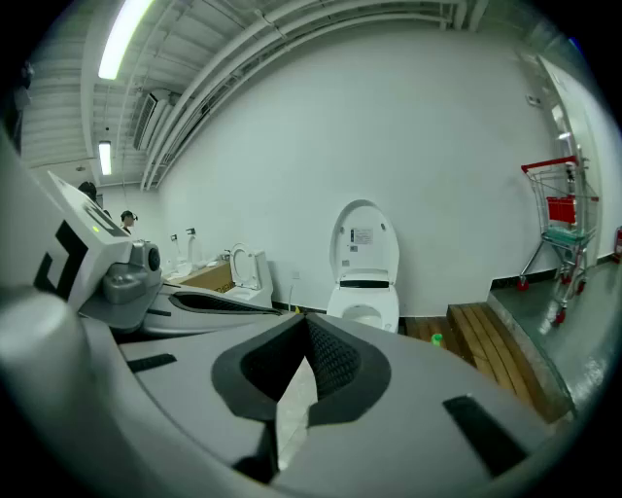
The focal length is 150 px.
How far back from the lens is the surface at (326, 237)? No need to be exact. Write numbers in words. one hundred fifteen centimetres
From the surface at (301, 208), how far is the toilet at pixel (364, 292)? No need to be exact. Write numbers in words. seventy-nine centimetres
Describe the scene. A fisheye view from a grey gripper shows a white-walled room with toilets standing along the wall, their lids raised. A shopping cart with red parts stands on the right near a wooden step, and another robotic device is on the left. Pipes and bright strip lights run along the ceiling.
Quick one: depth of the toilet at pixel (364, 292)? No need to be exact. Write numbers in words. eighty-seven centimetres
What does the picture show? A wide-angle view over a grey gripper of a room with white toilets against a wall and a shopping cart on the right.
